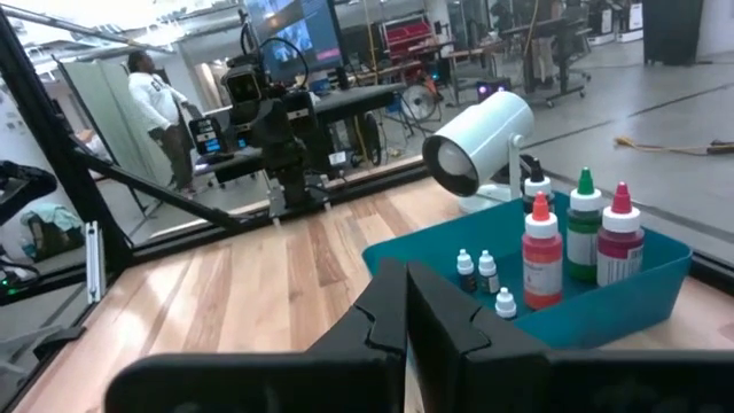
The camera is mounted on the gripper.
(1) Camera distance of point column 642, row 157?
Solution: I'd say 9.3 ft.
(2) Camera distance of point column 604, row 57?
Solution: I'd say 13.7 ft.
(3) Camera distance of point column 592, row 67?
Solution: I'd say 13.8 ft.
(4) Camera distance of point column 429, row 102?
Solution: I'd say 13.5 ft.
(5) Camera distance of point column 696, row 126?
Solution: I'd say 10.1 ft.
